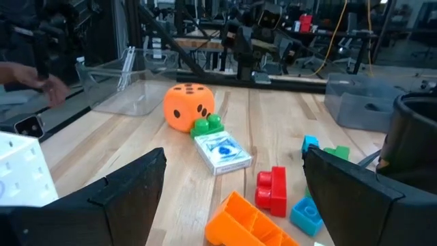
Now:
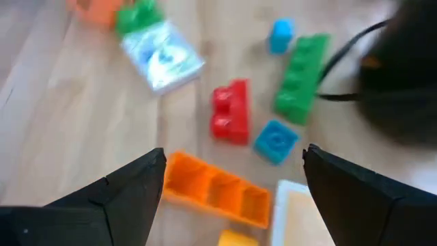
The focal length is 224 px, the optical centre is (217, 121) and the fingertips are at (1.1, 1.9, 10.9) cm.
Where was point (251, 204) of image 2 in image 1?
out of view
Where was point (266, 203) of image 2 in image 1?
out of view
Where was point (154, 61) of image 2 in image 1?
[215, 151]
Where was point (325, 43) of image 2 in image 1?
[346, 152]
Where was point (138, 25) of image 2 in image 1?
[207, 131]
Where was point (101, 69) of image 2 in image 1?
[176, 154]
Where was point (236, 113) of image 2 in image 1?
[276, 187]
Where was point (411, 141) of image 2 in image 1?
out of view
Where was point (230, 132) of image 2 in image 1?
[272, 199]
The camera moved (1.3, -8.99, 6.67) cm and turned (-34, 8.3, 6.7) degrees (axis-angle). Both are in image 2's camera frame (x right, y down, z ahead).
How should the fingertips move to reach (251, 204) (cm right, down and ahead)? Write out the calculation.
Same point in image 1: out of view, so can't triangulate
Estimated depth: about 19.0 cm
Right of the camera = (x - centre x) * depth / focal length = (251 - 217) * 19.0 / 224 = 2.9 cm
Down from the camera = (y - centre y) * depth / focal length = (204 - 121) * 19.0 / 224 = 7.0 cm
From the fingertips = (right, down, depth) - fingertips = (2.9, 7.0, 19.0) - (1.1, 1.9, 10.9) = (1.8, 5.1, 8.1) cm
Would the fingertips close on that exact spot? no
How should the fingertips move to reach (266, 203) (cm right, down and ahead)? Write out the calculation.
Same point in image 1: out of view, so can't triangulate
Estimated depth: about 18.8 cm
Right of the camera = (x - centre x) * depth / focal length = (266 - 217) * 18.8 / 224 = 4.1 cm
Down from the camera = (y - centre y) * depth / focal length = (203 - 121) * 18.8 / 224 = 6.9 cm
From the fingertips = (right, down, depth) - fingertips = (4.1, 6.9, 18.8) - (1.1, 1.9, 10.9) = (3.0, 5.0, 7.9) cm
Would the fingertips close on that exact spot? no
